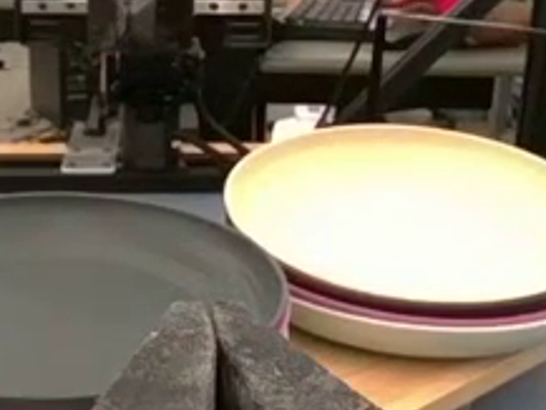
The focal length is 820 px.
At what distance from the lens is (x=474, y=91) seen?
1223 mm

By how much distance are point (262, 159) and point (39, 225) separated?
0.15 m

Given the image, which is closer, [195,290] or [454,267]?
[195,290]

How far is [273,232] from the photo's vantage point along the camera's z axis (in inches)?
18.46

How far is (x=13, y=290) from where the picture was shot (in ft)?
1.23

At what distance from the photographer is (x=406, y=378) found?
0.39 metres

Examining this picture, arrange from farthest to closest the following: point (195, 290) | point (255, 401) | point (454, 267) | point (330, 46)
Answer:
1. point (330, 46)
2. point (454, 267)
3. point (195, 290)
4. point (255, 401)

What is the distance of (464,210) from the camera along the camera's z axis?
1.685 ft

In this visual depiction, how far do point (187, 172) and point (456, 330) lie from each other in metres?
0.44

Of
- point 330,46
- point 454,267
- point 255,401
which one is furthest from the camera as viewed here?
point 330,46

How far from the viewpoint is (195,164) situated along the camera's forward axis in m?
0.83

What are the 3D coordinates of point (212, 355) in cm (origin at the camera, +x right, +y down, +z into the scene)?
(-0.7, 1.6, 8.7)

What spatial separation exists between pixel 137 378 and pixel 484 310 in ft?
1.06

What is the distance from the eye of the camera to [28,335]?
0.34m

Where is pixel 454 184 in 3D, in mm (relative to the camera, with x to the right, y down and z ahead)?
(109, -12, 532)

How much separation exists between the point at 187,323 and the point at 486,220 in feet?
1.41

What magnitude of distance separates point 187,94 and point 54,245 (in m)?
0.37

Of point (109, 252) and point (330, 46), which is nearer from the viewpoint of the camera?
point (109, 252)

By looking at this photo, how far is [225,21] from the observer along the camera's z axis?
0.61 meters

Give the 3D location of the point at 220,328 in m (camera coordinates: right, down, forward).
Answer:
(-0.007, 0.015, 0.097)

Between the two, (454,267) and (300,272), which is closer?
(300,272)

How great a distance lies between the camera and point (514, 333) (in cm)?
39.2

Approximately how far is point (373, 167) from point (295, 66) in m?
0.61
